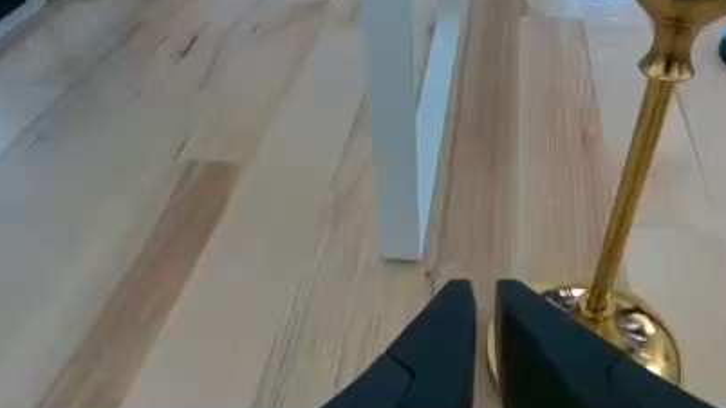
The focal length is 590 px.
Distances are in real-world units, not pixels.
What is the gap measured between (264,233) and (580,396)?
0.212 meters

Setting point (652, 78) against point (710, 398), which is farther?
point (710, 398)

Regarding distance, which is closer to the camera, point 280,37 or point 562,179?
point 562,179

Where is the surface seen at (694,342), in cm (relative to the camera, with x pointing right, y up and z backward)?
(12.2, -5.1, -20.2)

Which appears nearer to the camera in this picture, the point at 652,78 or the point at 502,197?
the point at 652,78

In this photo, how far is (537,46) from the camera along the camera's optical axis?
0.367 metres

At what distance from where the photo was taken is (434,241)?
250 mm

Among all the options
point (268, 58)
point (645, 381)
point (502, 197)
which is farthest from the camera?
point (268, 58)

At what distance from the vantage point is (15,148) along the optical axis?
32.4 centimetres

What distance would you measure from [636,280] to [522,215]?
0.056 meters

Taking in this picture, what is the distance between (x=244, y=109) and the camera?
0.336 meters

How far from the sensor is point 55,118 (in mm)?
343

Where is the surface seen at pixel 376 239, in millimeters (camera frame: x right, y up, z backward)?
(7, -15, -254)

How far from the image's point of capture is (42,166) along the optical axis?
0.311 metres

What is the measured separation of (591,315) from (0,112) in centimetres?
33.3

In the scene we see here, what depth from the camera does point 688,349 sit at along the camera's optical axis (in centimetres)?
19.9

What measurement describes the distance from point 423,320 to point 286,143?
23.5 cm

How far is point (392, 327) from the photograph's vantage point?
0.722 ft

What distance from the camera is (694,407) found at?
57 millimetres

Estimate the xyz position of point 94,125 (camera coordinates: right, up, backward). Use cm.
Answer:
(-14.3, 4.2, -33.4)

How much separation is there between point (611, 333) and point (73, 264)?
217 mm

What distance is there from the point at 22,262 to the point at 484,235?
196 millimetres

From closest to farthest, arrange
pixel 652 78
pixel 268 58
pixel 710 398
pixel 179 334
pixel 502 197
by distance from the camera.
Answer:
pixel 652 78, pixel 710 398, pixel 179 334, pixel 502 197, pixel 268 58
